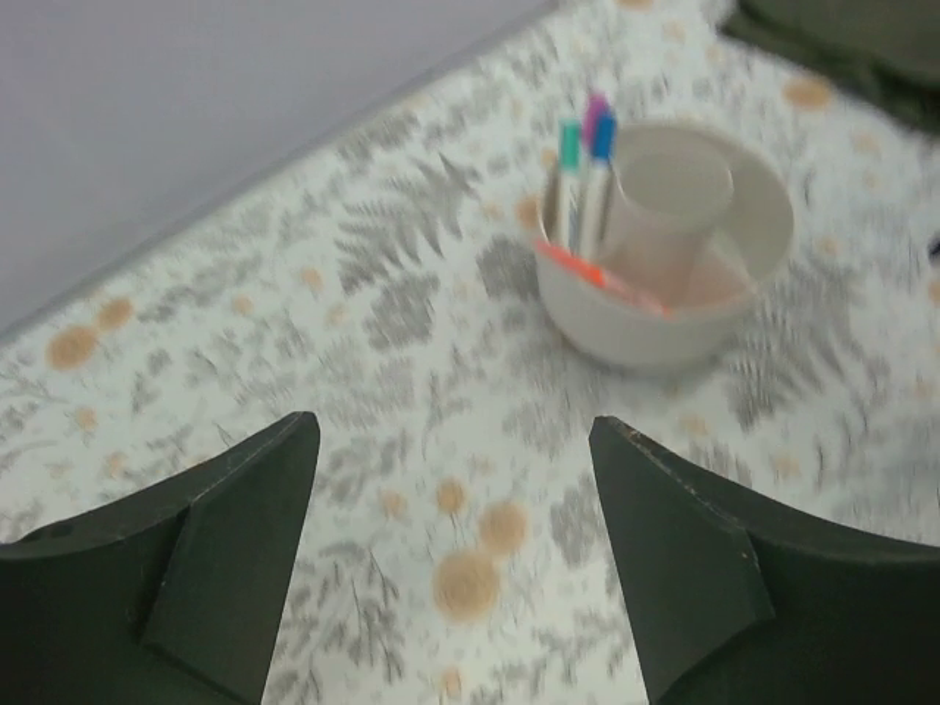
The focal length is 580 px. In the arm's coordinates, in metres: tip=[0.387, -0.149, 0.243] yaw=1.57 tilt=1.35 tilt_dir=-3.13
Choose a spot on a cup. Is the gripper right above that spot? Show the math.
Cup: at (670, 206)
Going straight down, the gripper lands at: (487, 555)
Gap right in the image ≈ 0.109 m
Gap up in the image ≈ 0.168 m
Image right, in the arm's axes = (cos(yaw), sin(yaw)) = (cos(1.57), sin(1.57)) = (0.001, 1.000)
Image up, in the arm's axes = (-sin(yaw), cos(yaw)) = (-1.000, 0.001)
Move = gap right * image right + gap up * image up = 0.109 * (0.001, 1.000) + 0.168 * (-1.000, 0.001) = (-0.168, 0.109) m
Goal = tip + move = (0.387, -0.149) + (-0.168, 0.109) = (0.219, -0.040) m
Length of the move = sqrt((-0.168)^2 + 0.109^2) = 0.200 m
Lined up (within 0.02 m)? 0.200 >= 0.02, so no
